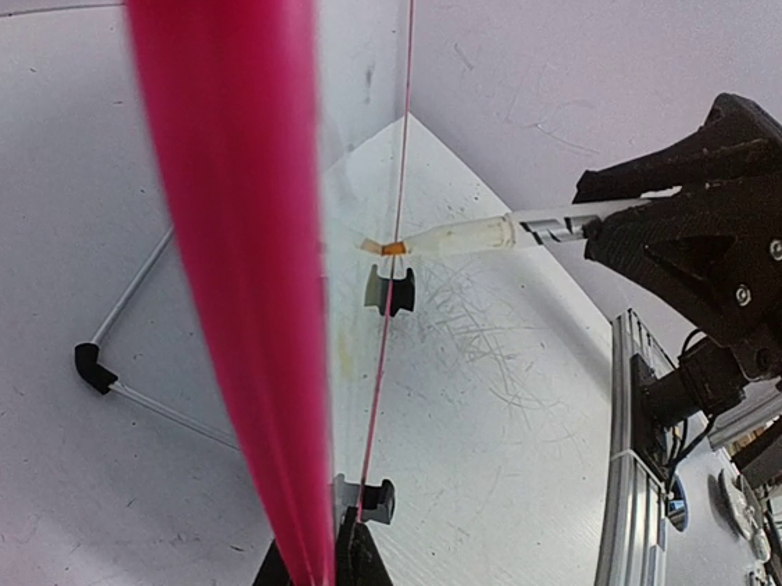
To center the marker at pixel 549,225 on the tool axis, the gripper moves 5.9 centimeters right and 5.5 centimeters up.
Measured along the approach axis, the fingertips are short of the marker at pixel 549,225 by 5.1 centimeters.
